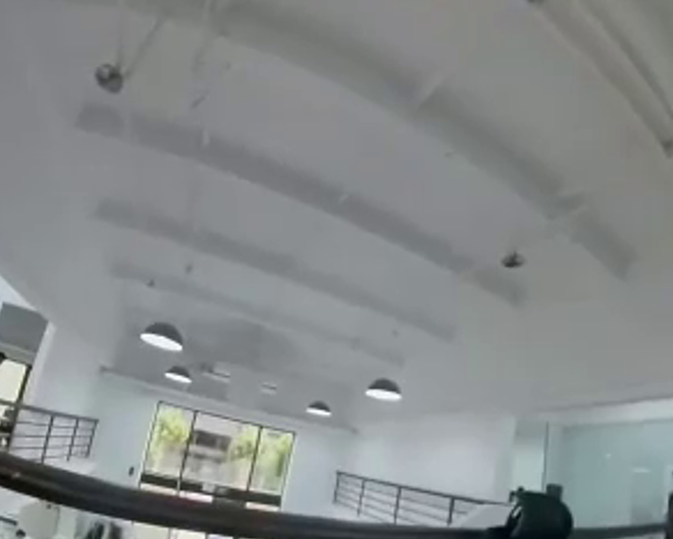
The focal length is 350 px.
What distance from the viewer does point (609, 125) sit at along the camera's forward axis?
214.9 centimetres

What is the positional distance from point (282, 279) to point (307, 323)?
1.13 metres

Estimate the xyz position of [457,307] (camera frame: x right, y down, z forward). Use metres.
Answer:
(1.622, 0.463, 4.538)

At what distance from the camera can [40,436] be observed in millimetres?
3649

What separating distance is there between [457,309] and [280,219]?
257.1 centimetres

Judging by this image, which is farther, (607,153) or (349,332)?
(349,332)

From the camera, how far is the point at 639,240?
2.81 m

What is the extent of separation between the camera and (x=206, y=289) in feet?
16.77

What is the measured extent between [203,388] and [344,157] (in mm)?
5105

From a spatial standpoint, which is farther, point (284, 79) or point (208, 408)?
point (208, 408)

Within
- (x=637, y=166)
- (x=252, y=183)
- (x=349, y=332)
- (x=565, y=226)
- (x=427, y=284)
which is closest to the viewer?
(x=637, y=166)

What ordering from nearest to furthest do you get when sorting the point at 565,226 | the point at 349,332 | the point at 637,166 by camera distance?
the point at 637,166
the point at 565,226
the point at 349,332

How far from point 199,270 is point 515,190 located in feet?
12.93

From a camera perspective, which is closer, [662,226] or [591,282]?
[662,226]

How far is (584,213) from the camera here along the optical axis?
2.84 meters

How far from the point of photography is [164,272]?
4931 mm

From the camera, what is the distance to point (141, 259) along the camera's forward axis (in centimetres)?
467.3

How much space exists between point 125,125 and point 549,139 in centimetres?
355.6

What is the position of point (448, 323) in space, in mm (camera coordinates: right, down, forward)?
(1628, 742, 4904)

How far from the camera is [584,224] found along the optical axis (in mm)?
2948

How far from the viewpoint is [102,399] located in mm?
5487

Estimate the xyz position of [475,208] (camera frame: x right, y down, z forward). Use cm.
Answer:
(129.9, -62.3, 326.8)

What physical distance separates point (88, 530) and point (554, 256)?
315.66 inches
